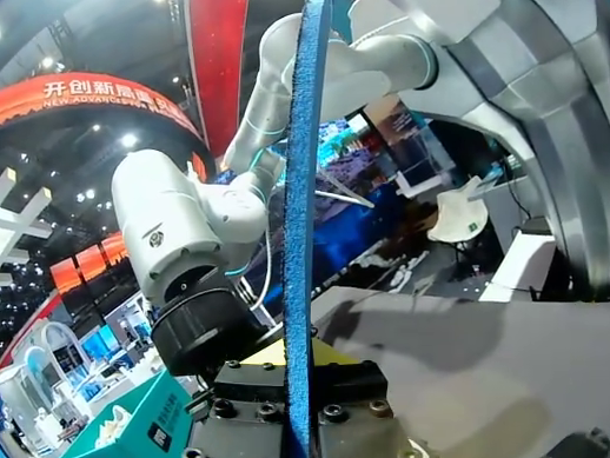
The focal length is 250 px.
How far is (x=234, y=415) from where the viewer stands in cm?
6.0

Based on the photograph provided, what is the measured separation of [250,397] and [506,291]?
2.560 ft

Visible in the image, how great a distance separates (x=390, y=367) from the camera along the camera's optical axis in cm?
32.2

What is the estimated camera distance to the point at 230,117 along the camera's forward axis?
5336 millimetres

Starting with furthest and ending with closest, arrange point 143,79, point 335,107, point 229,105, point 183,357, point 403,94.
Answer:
point 229,105
point 143,79
point 403,94
point 335,107
point 183,357

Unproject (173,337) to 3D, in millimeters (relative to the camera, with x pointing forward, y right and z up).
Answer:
(116, -74, -59)

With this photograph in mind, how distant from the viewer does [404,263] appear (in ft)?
9.232

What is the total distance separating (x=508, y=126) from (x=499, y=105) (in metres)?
0.071

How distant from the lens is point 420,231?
11.077ft

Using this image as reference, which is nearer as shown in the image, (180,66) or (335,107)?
(335,107)

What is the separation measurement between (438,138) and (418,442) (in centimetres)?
124.6

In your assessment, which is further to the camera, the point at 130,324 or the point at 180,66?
the point at 130,324

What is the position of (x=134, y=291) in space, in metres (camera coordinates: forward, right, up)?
(5.444, -4.615, -1.578)

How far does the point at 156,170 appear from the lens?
0.242 meters

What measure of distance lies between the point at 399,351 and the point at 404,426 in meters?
0.155

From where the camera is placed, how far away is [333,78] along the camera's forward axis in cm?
29.4

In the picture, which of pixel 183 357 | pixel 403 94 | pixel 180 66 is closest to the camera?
pixel 183 357

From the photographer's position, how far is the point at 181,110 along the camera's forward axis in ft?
15.022

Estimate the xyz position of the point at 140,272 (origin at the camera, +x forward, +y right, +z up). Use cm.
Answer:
(18.3, -14.5, -3.5)

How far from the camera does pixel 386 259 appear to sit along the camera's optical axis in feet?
10.613

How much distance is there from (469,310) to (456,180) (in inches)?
84.47

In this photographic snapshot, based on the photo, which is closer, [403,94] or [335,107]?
[335,107]
